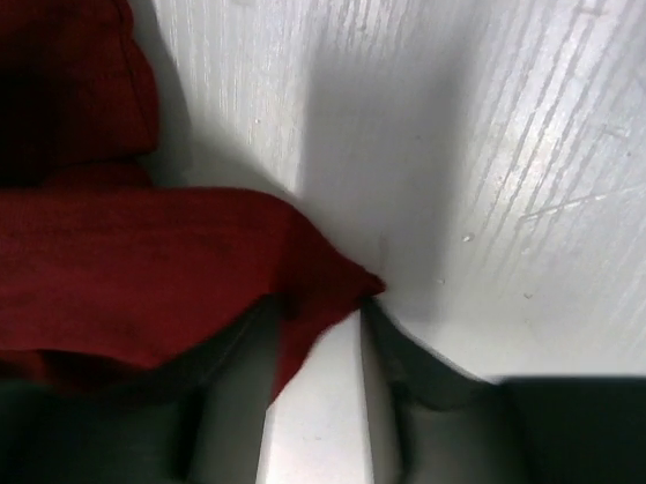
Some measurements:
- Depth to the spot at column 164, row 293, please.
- 148 millimetres.
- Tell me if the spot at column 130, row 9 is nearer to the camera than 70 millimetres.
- No.
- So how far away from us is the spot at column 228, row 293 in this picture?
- 152 millimetres.
